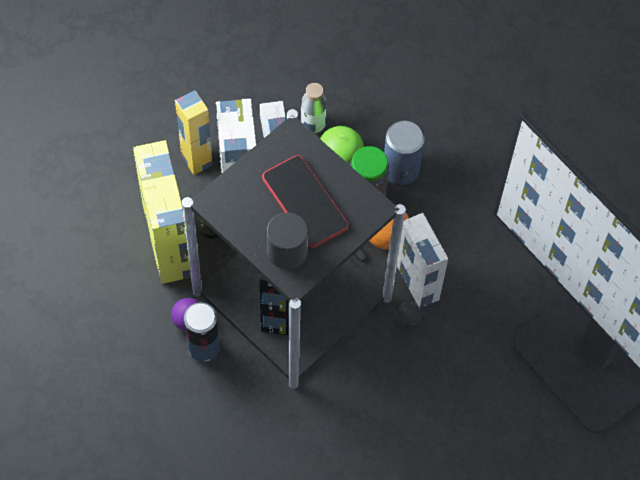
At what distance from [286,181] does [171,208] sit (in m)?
0.226

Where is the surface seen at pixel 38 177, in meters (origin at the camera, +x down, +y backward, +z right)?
(-0.111, -2.815, -0.498)

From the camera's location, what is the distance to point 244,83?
2910 millimetres

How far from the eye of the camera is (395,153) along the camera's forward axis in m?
2.726

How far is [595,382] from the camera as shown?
2.657 m

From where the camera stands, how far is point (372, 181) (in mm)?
2699

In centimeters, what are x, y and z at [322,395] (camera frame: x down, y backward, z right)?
(25.9, -264.7, 0.4)

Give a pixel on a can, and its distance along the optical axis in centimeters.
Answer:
(202, 332), 255.1 centimeters

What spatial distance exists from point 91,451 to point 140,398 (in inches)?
4.69

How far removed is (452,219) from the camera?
279.6 centimetres

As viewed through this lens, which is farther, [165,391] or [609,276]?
[165,391]

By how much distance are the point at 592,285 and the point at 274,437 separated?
0.575 meters

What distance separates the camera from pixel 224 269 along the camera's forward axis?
2.728m

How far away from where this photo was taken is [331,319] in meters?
2.692

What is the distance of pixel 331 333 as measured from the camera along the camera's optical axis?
2680mm

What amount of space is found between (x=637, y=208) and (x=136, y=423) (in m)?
0.955

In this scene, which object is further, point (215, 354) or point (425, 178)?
point (425, 178)
